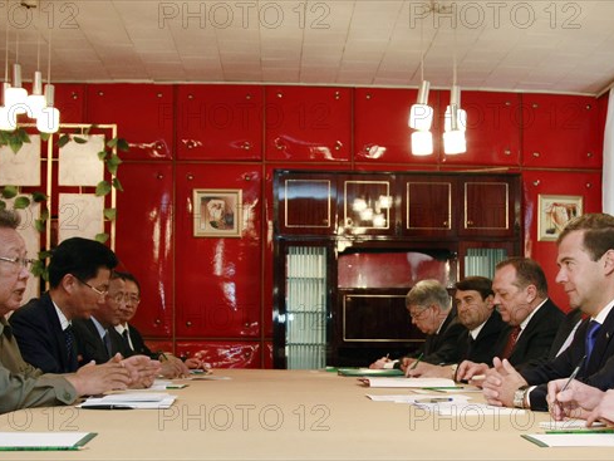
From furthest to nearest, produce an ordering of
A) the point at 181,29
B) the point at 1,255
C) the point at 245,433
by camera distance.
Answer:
the point at 181,29 → the point at 1,255 → the point at 245,433

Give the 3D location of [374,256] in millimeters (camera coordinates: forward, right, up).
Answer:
(7770, 580, -226)

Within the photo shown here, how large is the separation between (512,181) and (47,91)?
12.9ft

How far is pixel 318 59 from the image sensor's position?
7.34 metres

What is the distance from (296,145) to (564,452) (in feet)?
20.0

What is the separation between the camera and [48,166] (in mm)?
7256

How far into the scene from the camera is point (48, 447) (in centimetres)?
213

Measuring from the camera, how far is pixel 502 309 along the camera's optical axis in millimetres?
5001

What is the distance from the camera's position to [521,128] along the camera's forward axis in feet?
27.2

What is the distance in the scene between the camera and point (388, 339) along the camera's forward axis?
24.2 feet

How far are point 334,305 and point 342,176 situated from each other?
106cm

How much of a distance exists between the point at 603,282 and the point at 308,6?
10.9 ft

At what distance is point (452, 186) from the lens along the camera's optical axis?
299 inches

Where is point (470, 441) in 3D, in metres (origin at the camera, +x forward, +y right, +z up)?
(2.38, 0.43, -0.55)

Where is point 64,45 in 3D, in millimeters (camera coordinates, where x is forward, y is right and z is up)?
(6899, -1859, 1416)

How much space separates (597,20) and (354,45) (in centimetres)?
175

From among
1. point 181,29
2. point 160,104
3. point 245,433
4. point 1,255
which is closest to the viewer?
point 245,433

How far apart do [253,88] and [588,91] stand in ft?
9.96

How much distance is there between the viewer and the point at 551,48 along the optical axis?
697cm

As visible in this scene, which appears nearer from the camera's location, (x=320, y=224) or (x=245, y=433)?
(x=245, y=433)

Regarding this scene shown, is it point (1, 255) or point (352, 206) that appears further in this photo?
point (352, 206)

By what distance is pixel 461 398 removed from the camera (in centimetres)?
355
